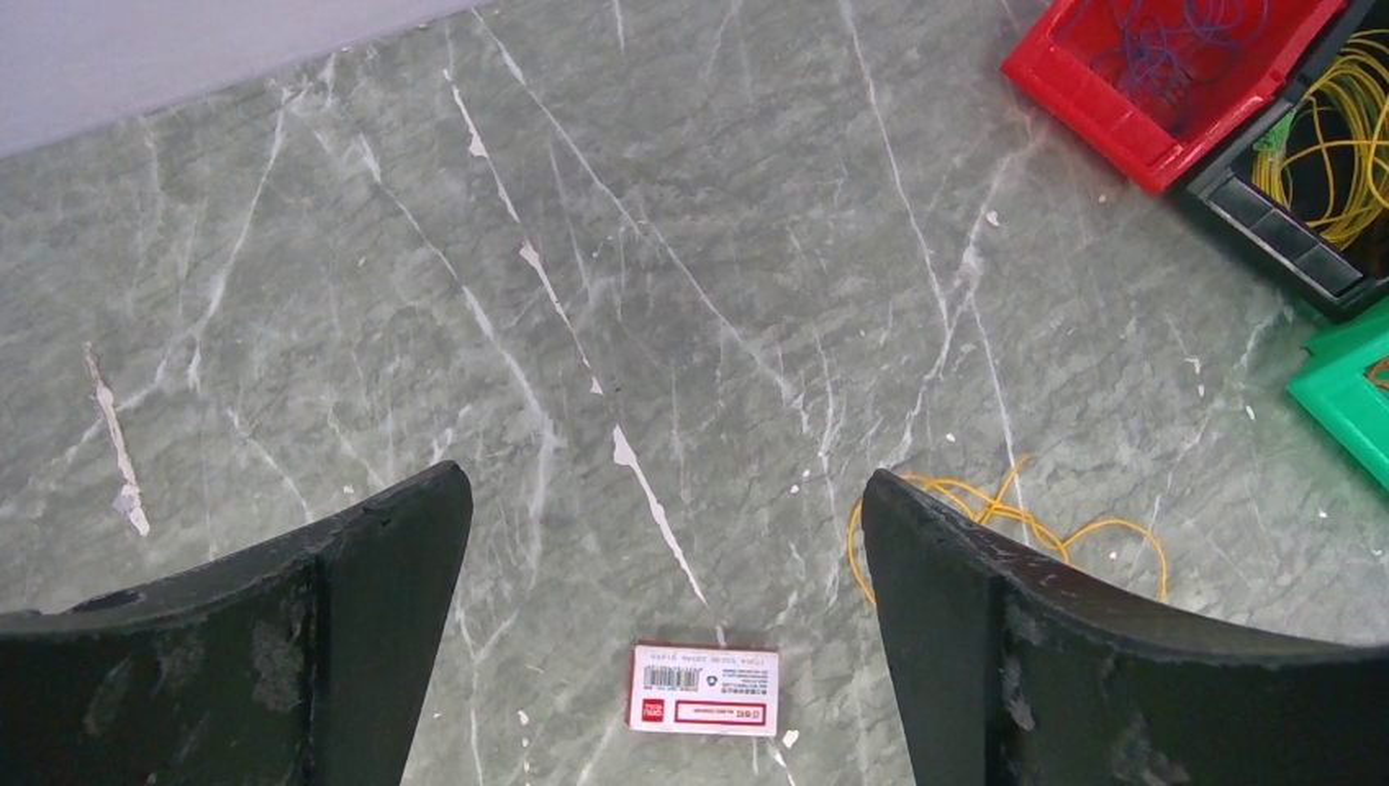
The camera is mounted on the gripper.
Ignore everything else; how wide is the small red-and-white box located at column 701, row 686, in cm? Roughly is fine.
Roughly 4 centimeters.
